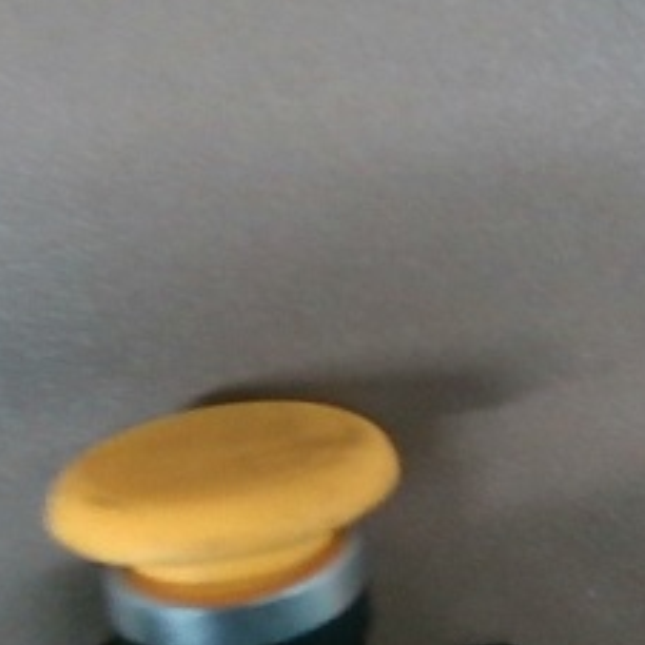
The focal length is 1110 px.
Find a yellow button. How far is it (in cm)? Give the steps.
Pixel: (224, 500)
Edge pixels: (49, 502), (381, 502)
Span in pixels = 381 - 49 = 332 px
Real span ≈ 3.7 cm
Depth = focal length · real span / span in pixels = 1110 · 3.7 / 332 = 12.4 cm
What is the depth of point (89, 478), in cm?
12.4
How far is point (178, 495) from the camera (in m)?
0.119
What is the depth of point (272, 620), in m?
0.118
